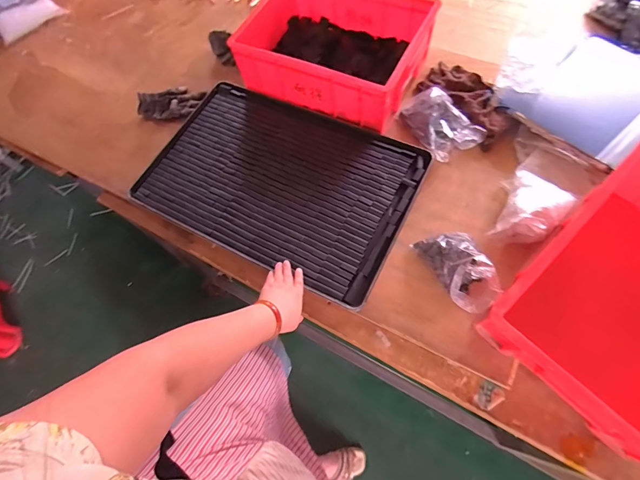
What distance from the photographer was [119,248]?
61.32 inches

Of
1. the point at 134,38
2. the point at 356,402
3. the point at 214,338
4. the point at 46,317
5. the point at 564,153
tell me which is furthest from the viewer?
the point at 46,317

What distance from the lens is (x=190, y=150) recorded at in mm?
827

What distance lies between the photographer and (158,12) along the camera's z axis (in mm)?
1068

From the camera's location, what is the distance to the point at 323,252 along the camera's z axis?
697 mm

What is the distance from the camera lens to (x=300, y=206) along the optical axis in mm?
748

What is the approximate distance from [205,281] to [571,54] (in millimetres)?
1392

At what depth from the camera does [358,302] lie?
2.144ft

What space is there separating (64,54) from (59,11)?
282mm

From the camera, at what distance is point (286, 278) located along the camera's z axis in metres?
0.658

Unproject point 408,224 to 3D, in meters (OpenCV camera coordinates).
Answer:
(0.179, -0.032, 0.699)

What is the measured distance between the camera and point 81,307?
158.1cm

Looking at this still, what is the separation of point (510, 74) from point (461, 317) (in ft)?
1.820

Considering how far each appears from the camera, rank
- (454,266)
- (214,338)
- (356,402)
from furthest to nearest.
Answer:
(356,402) → (454,266) → (214,338)

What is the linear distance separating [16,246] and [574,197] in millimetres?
2213

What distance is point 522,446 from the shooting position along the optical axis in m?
0.931

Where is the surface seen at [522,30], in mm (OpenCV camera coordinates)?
(493, -512, 843)

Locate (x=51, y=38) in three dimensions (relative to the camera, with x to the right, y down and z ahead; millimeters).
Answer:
(-838, -629, 1076)

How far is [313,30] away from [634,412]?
1.001 meters

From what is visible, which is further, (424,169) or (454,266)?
(424,169)

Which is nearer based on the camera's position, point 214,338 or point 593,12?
point 214,338

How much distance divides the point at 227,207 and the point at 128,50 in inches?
26.45

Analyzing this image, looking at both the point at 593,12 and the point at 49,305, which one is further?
the point at 49,305
